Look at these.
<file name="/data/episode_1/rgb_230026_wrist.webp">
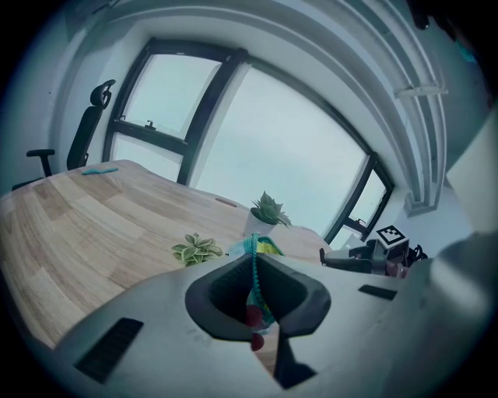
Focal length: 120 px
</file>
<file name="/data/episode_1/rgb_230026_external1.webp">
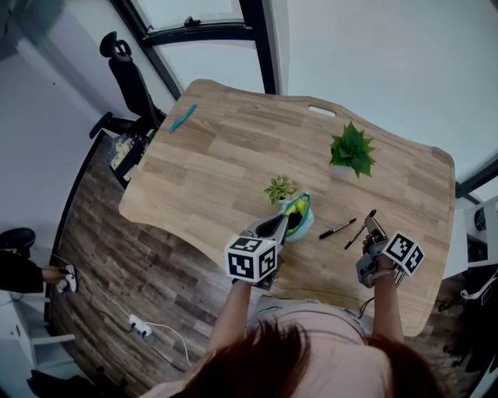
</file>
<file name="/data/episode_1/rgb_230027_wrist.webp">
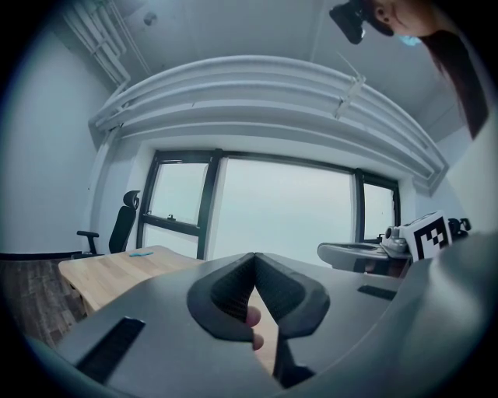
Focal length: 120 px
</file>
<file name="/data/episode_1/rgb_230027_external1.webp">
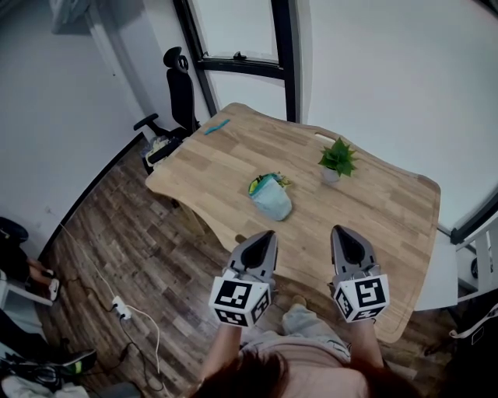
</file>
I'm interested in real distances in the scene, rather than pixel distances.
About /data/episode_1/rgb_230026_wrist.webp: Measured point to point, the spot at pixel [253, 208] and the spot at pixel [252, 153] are 62.4 cm apart.
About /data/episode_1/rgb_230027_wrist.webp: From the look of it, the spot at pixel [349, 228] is 106.8 cm from the camera.
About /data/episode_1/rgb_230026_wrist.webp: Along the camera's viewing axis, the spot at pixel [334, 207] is 116.2 cm out.
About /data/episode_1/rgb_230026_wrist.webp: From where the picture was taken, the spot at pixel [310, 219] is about 117.4 cm away.
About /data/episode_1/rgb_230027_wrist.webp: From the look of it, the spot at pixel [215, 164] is 117.3 cm from the camera.
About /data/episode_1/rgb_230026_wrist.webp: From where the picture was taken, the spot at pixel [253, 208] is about 40.1 cm away.
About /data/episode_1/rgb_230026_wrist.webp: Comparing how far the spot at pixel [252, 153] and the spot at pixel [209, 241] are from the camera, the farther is the spot at pixel [252, 153].
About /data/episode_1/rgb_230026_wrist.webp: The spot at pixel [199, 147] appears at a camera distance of 77.9 cm.
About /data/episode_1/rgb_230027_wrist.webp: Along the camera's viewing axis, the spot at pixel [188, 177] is 123.6 cm out.
